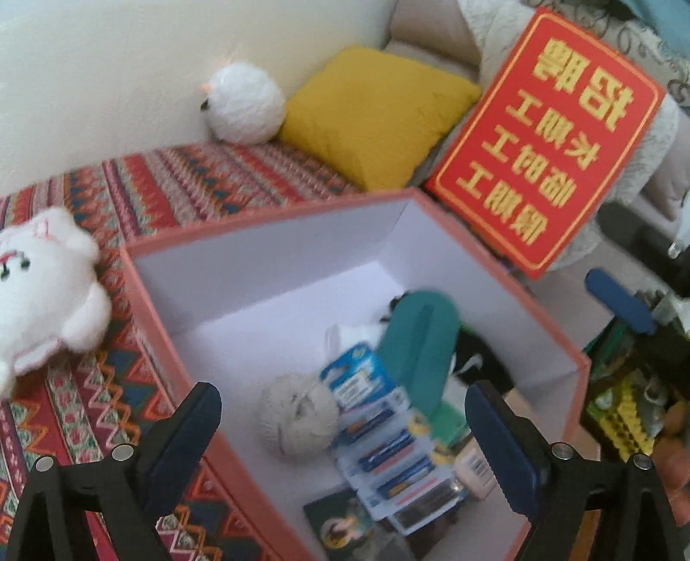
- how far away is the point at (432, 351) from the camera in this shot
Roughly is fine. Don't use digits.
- Twenty-six centimetres.
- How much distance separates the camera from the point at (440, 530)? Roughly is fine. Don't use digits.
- Twenty-two centimetres.
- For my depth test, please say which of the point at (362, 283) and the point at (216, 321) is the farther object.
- The point at (362, 283).
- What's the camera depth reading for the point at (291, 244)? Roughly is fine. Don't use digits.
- Thirty centimetres.
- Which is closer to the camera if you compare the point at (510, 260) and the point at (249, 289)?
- The point at (249, 289).
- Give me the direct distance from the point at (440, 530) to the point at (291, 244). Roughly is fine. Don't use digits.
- Thirty centimetres.
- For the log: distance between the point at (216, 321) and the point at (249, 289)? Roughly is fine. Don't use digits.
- Five centimetres.
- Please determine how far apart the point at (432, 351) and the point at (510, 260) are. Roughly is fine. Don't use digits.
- Forty-one centimetres.
